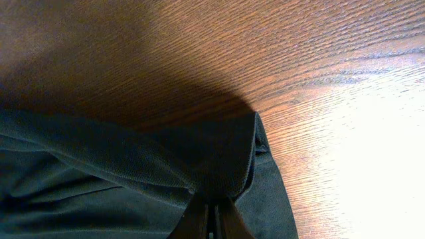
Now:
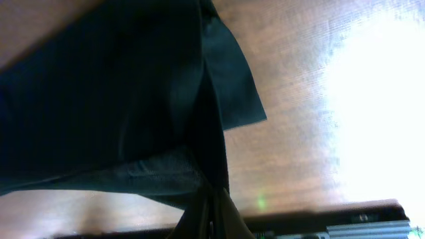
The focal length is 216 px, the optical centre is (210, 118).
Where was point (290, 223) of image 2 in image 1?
out of view
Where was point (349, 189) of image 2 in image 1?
out of view
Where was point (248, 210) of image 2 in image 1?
out of view
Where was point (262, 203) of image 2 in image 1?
out of view
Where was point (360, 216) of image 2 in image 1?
out of view
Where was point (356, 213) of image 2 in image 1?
out of view
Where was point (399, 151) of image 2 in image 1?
out of view
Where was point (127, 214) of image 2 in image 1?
out of view
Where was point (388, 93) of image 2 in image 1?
out of view
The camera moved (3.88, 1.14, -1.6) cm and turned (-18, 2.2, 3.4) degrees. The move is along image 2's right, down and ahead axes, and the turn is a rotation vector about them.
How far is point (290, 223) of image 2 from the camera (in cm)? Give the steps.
Match in image 1: out of view, so can't triangulate
Estimated depth: about 34.6 cm
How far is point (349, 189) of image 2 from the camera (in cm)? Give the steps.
Match in image 1: out of view, so can't triangulate
Estimated depth: about 28.6 cm
